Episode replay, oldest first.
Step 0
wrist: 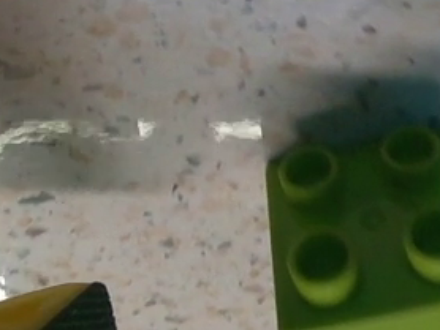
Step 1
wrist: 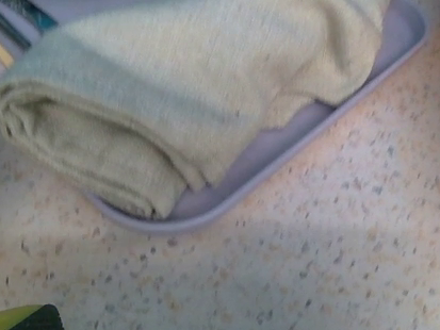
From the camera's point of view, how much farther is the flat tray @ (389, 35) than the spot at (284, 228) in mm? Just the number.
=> 70
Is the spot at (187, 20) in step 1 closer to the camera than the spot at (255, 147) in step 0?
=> Nope.
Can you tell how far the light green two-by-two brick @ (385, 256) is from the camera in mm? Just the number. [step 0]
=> 86
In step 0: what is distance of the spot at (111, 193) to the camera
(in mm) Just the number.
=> 110
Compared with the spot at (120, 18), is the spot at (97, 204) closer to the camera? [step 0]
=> Nope.
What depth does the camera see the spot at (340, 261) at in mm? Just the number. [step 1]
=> 163
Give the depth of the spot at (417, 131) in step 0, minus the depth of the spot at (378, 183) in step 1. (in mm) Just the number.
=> -93
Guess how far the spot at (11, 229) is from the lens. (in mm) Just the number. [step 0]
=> 117
